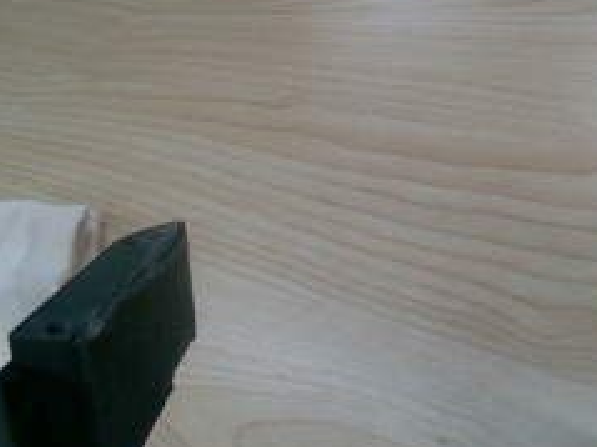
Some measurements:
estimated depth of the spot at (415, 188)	18.7 centimetres.
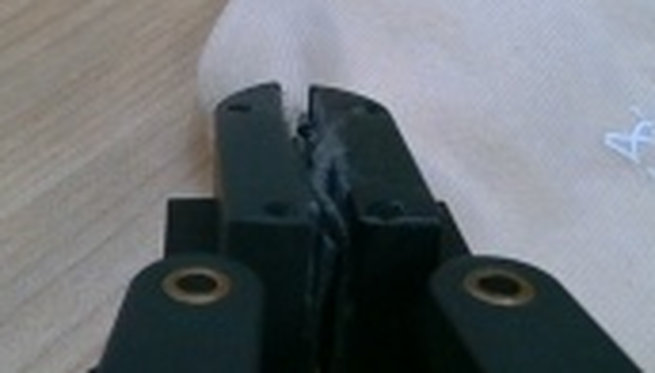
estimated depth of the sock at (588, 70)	13.8 centimetres.
